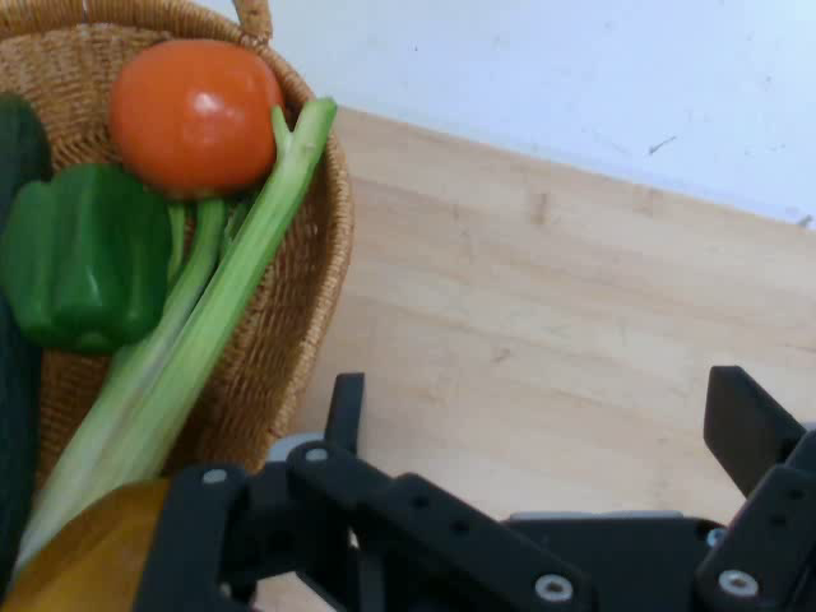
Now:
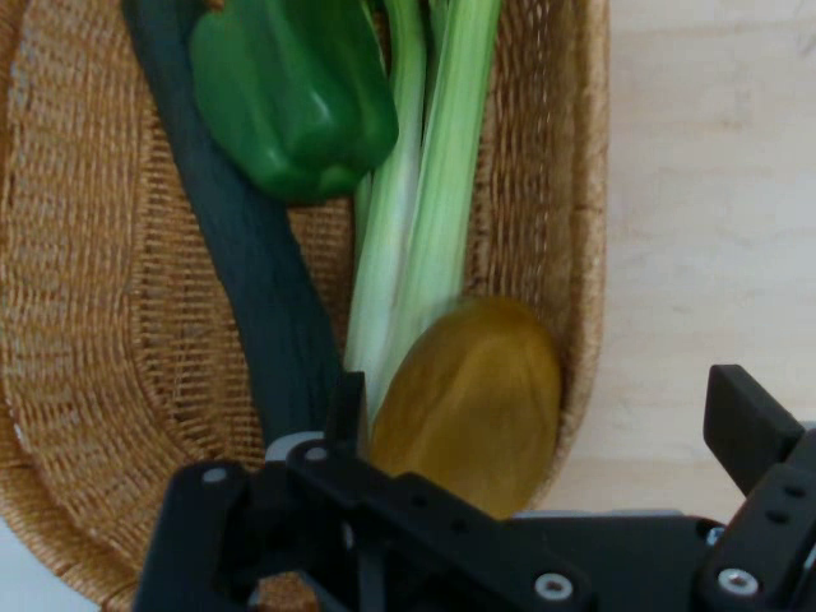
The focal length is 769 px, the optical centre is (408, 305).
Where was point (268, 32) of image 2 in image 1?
[73, 217]
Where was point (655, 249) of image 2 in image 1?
hidden
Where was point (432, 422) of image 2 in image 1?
[68, 571]
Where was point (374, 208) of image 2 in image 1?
[118, 374]
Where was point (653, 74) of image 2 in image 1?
[382, 337]
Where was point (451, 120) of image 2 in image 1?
[202, 326]
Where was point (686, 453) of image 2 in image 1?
out of view
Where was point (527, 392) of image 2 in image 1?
hidden
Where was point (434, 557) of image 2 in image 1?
on the gripper
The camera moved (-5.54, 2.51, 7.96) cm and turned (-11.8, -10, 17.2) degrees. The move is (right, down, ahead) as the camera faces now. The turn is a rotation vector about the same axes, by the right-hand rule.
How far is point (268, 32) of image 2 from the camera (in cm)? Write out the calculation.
Same point in image 1: (73, 217)
Lens distortion: small
Corrected for the turn = (73, 217) rotated by (11.8, 10, -17.2) degrees = (180, 146)
Shift in y = 146 - 32 = 114 px
Pixels from centre = 146 - 305 = -159 px
Depth = (focal length * move down - pixels from centre * move ahead) / shift = (769 * 2.51 - (-159) * 7.96) / 114 = (1930.19 - (-1265.64)) / 114 = 3195.83 / 114 = 28.0 cm
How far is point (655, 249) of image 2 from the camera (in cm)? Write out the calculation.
Same point in image 1: hidden, so can't triangulate
Depth: about 33.2 cm
